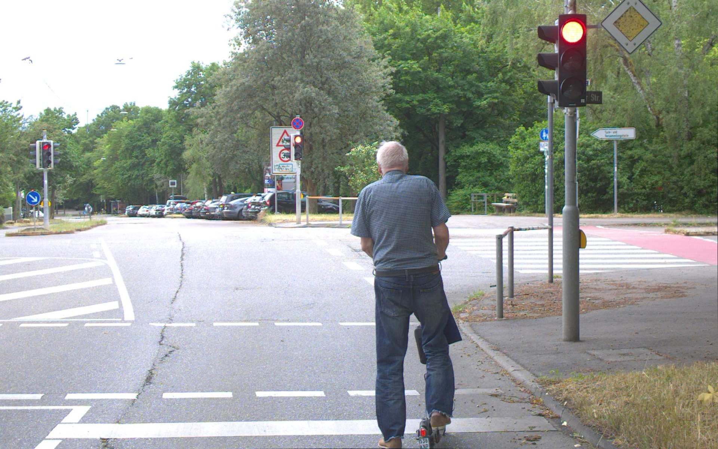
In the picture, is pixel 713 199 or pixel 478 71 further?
pixel 478 71

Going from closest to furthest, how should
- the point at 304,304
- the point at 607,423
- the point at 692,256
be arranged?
the point at 607,423 < the point at 304,304 < the point at 692,256

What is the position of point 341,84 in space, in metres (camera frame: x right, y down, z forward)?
(-0.58, -5.38, 51.10)

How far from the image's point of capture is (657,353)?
11.5 meters

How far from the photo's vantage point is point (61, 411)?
29.5 ft

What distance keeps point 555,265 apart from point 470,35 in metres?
38.4

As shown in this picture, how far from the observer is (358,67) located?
172 ft

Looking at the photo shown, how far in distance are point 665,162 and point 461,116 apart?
18.9m

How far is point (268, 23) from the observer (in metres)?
53.5

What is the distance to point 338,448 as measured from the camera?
778 centimetres

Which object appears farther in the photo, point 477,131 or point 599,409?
point 477,131

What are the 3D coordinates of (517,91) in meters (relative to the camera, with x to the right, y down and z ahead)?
(7.81, -6.16, 62.10)

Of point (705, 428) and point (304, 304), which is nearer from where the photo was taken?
point (705, 428)

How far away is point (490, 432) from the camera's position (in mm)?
8330

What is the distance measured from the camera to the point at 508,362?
11383 mm

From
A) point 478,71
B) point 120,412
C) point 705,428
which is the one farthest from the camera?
point 478,71

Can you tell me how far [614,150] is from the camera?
4193 cm

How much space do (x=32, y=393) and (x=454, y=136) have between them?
2113 inches

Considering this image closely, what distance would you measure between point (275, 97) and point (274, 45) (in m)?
2.79

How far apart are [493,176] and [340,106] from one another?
39.2 feet

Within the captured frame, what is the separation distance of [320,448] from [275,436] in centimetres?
47

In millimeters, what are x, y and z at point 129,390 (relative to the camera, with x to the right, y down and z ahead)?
(-1753, 1304, 9883)

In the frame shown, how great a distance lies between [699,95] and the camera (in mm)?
44090
